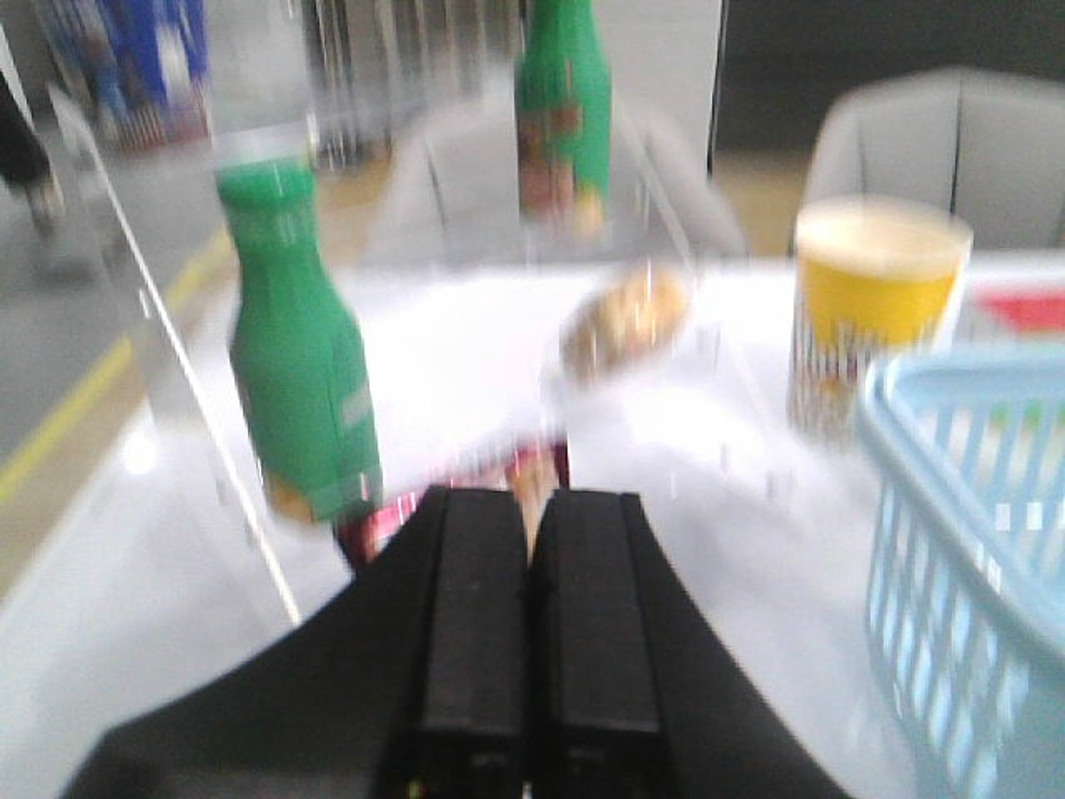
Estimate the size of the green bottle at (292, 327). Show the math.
Real size ~ 18.9 cm
Edge pixels: (265, 161), (324, 519)
Size in the image = sqrt((324 - 265)**2 + (519 - 161)**2) = 363 px
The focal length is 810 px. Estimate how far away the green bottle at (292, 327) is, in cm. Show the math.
Depth = focal length * real size / size in the image = 810 * 18.9 / 363 = 42.2 cm
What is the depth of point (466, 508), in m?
0.11
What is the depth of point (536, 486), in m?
0.47
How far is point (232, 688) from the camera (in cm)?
6.9
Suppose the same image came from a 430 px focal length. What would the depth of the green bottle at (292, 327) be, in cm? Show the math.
Depth = focal length * real size / size in the image = 430 * 18.9 / 363 = 22.4 cm
